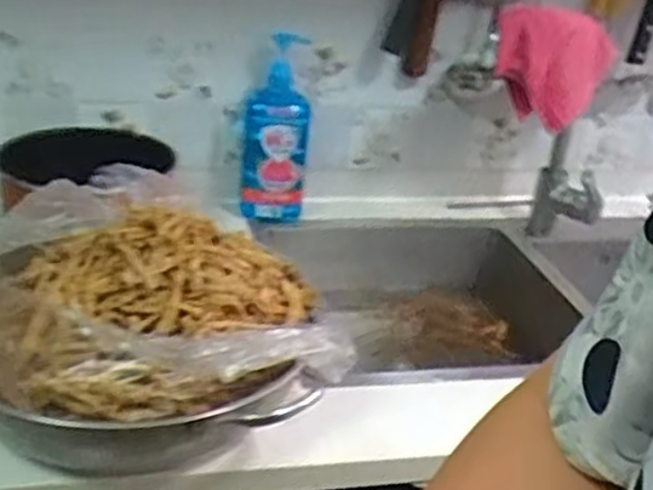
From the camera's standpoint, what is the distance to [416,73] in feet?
3.986

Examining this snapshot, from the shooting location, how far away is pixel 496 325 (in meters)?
1.164

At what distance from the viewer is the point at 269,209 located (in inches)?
46.30

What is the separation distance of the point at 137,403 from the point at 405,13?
703 mm

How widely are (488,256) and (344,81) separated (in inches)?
14.09

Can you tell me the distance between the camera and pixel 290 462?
0.735 metres

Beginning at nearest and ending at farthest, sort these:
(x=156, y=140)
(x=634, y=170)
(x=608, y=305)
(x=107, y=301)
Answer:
(x=608, y=305) → (x=107, y=301) → (x=156, y=140) → (x=634, y=170)

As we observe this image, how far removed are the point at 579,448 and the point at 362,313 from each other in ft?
2.711

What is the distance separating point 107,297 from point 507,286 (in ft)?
2.427

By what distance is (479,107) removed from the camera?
1274 millimetres

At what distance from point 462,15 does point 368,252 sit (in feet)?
1.238

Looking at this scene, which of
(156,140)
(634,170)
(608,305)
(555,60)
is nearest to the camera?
(608,305)

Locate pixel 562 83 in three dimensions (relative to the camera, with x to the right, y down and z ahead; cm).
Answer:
(32.7, -22.4, 113.0)

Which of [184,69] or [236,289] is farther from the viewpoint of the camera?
[184,69]

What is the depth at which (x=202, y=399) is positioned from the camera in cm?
69.0

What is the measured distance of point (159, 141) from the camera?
124.9 centimetres

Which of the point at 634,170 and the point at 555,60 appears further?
the point at 634,170

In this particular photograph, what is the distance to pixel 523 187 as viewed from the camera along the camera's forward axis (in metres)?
1.323

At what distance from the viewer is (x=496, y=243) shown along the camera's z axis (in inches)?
50.55

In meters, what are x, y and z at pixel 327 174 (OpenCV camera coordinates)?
(0.002, -0.106, 1.212)

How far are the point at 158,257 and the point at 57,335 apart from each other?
110 mm

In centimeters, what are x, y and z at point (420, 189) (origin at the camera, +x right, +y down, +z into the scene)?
(15.0, -8.8, 129.3)

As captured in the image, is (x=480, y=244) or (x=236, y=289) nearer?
(x=236, y=289)
